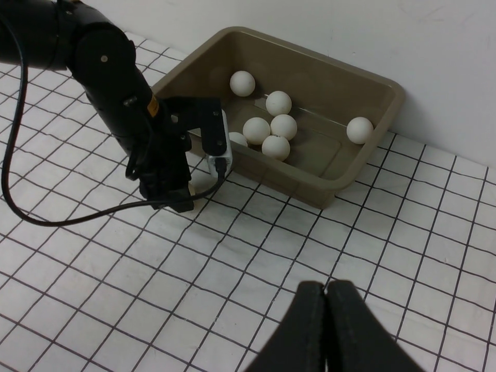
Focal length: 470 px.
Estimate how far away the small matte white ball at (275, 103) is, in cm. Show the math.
Actual span ≈ 4.0 cm
Edge pixels: (265, 105), (291, 100)
Span in the image = √((291 − 265)² + (105 − 100)²) = 26 px
Depth = focal length × actual span ÷ span in the image = 470 × 4.0 ÷ 26 = 72.3 cm
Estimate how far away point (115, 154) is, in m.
0.672
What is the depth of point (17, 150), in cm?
66.6
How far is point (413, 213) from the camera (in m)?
0.635
